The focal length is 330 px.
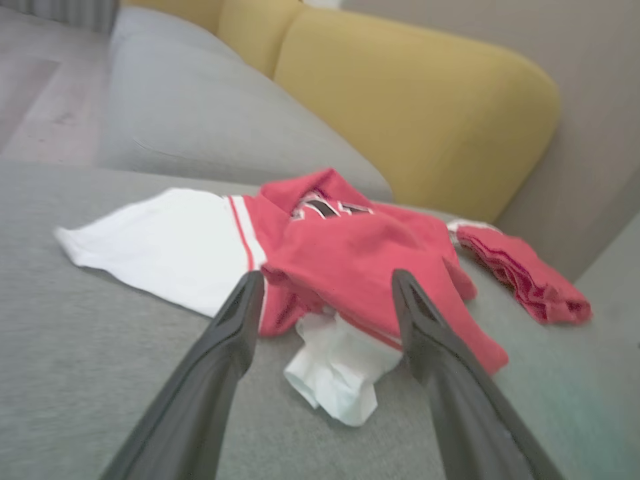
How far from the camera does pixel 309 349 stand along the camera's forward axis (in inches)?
6.96

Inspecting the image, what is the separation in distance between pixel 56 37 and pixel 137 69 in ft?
6.728

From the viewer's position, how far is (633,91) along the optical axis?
666 mm

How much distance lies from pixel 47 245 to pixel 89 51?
8.419ft

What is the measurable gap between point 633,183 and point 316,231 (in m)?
0.871

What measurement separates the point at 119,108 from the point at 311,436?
2.109 feet

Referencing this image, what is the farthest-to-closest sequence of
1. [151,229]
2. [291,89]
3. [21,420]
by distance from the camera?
1. [291,89]
2. [151,229]
3. [21,420]

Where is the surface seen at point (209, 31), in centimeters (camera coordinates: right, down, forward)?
(-76.1, -143.2, 227.5)

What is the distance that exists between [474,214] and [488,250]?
0.471m

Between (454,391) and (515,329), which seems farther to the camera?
(515,329)

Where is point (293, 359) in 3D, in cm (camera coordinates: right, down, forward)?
(-1.4, 6.4, 17.1)

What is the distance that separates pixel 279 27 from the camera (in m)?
1.451

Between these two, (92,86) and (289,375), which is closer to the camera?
(289,375)

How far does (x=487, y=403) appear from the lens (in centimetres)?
5.9

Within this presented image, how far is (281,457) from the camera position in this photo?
0.141 m

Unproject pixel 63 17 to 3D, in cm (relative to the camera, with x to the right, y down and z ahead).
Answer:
(-202.2, -175.9, 254.6)

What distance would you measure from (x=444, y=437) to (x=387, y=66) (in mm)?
953

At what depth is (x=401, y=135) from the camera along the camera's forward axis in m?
0.792

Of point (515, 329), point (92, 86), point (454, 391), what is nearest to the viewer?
point (454, 391)

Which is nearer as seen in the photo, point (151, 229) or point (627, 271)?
point (151, 229)

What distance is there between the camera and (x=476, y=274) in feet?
1.239

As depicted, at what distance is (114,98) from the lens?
662 millimetres

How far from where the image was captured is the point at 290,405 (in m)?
0.162
